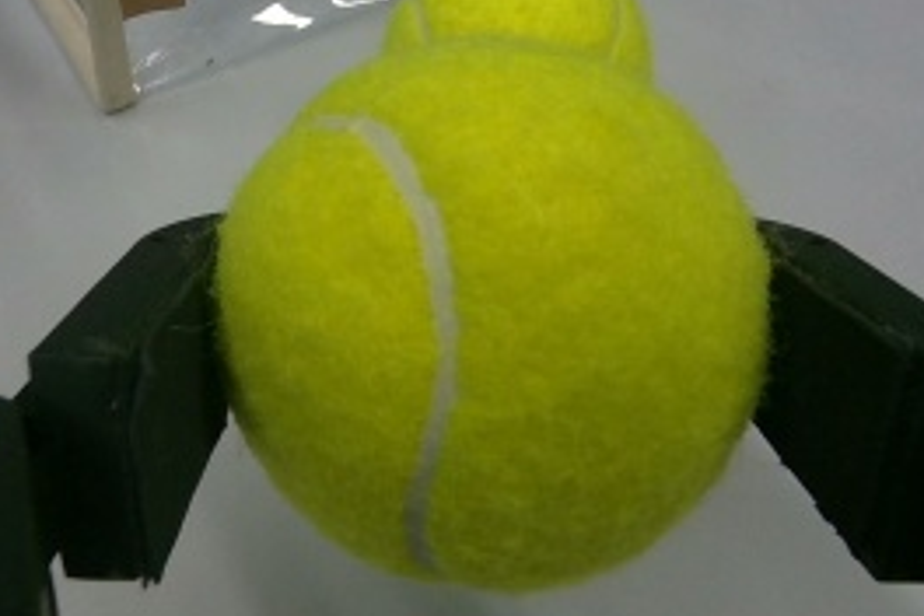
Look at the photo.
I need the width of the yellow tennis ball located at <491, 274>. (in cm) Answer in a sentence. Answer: The width across the yellow tennis ball located at <491, 274> works out to 5.0 cm.
